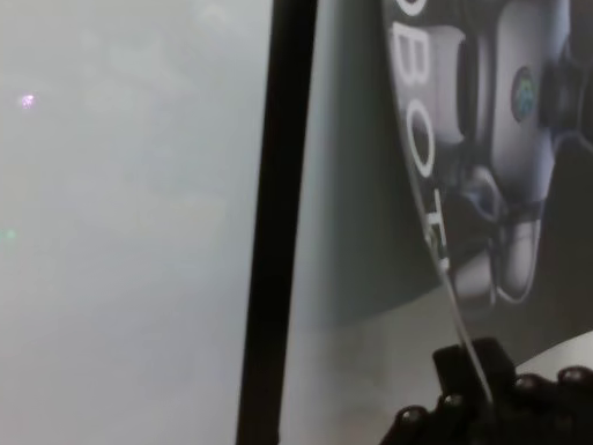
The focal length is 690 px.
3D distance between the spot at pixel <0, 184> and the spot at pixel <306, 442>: 118 mm
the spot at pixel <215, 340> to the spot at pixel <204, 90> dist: 62 mm
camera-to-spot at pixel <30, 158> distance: 140 mm
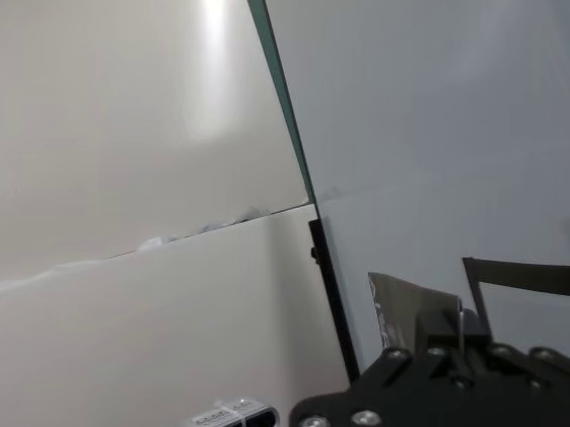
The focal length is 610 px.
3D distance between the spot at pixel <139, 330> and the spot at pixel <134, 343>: 23 mm
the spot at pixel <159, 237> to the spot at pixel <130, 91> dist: 321 mm
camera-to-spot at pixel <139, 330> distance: 1058 mm
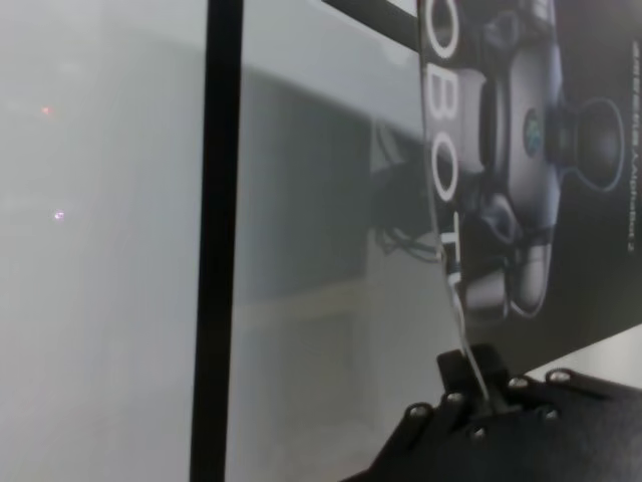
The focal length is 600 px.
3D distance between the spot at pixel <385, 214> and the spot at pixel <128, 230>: 129 mm
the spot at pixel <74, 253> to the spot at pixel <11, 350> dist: 31 mm
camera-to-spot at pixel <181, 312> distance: 200 mm
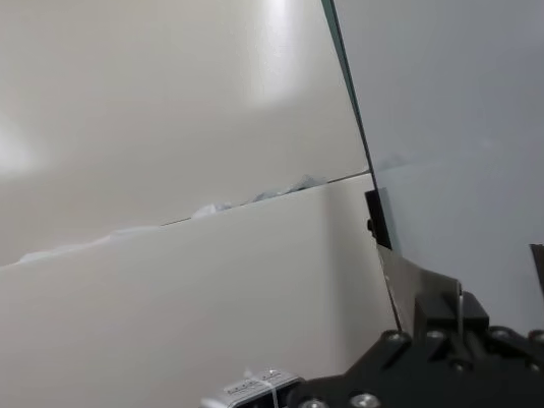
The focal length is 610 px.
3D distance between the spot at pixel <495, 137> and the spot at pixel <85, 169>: 1003 mm
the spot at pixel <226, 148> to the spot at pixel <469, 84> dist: 826 mm
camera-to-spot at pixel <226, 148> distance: 1212 mm
